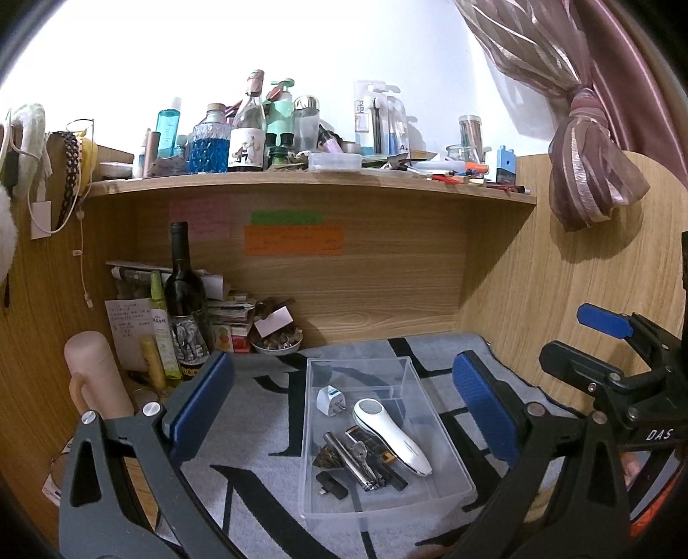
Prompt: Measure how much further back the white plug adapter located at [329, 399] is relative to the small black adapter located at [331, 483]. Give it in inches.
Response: 4.5 inches.

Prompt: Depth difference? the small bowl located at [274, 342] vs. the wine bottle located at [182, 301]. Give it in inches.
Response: 6.0 inches.

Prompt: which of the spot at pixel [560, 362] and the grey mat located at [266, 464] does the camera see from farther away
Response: The grey mat located at [266, 464].

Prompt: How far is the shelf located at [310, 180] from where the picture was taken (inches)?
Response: 12.1 inches.

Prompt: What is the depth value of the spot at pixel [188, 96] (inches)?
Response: 16.3 inches.

